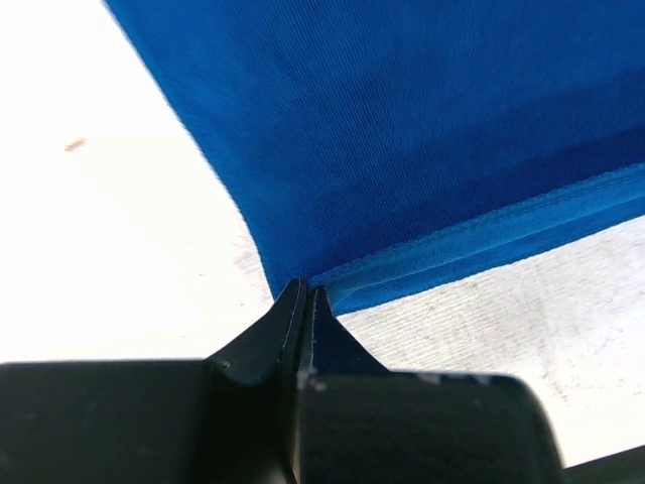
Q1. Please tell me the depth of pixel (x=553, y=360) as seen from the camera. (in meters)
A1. roughly 0.232 m

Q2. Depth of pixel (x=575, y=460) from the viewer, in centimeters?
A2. roughly 28.4 cm

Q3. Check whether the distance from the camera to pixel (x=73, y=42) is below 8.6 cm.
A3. no

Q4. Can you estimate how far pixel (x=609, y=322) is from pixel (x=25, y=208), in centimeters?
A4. roughly 30.0 cm

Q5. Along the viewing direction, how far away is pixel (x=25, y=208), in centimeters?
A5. roughly 17.3 cm

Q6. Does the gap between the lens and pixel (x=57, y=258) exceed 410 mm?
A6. no

